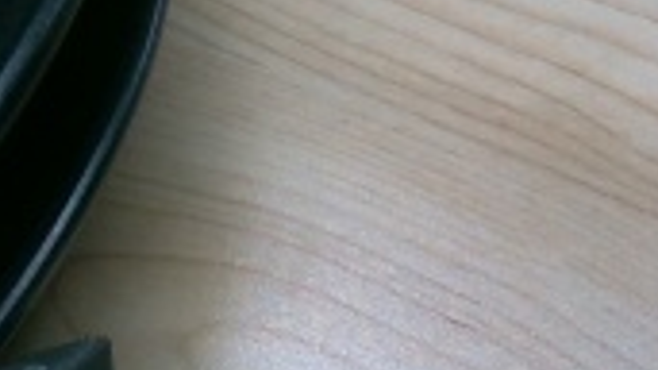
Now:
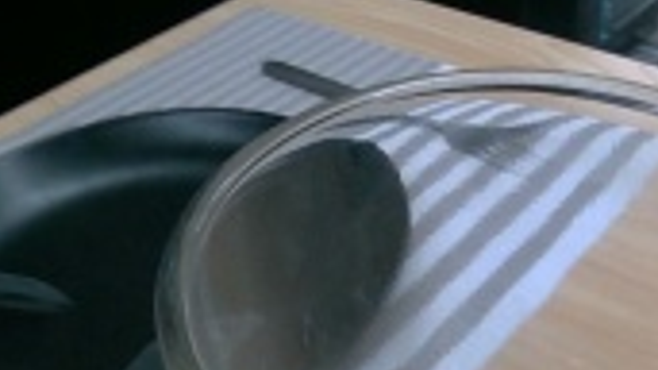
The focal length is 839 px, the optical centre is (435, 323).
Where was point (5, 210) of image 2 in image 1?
out of view
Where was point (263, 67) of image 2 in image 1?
out of view
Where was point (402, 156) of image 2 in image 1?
out of view
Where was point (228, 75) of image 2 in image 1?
out of view
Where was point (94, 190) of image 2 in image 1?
out of view
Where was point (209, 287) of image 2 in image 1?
moved
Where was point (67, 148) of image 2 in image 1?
out of view
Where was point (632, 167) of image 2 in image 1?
out of view
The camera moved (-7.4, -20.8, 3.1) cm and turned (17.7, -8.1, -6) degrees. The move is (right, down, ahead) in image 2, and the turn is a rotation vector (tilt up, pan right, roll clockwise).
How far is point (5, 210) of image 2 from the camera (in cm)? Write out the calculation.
Match in image 1: out of view, so can't triangulate
Estimated depth ~ 36.6 cm
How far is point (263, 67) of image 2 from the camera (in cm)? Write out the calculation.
Match in image 1: out of view, so can't triangulate
Estimated depth ~ 47.6 cm
